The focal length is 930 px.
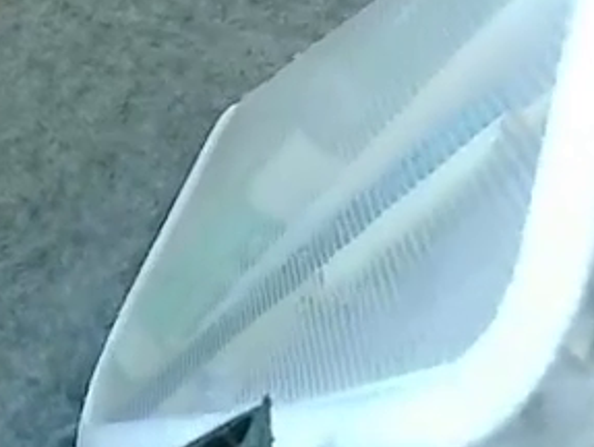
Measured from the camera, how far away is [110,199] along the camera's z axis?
0.328 m

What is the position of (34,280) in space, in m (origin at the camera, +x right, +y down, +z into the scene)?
(-0.089, 0.019, 0.317)

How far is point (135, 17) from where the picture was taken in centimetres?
36.8

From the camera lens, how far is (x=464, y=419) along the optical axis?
0.105 metres

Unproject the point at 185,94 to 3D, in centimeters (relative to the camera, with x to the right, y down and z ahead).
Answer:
(-4.1, -4.7, 34.6)

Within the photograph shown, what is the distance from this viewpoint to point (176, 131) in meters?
0.338

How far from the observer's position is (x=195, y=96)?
34.5cm

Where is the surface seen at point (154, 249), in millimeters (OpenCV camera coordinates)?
(-44, 8, 287)

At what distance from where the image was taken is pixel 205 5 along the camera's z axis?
1.198 feet

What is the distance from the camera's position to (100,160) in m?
0.337

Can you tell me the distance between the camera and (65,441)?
0.286 m

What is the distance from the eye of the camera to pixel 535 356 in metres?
0.100
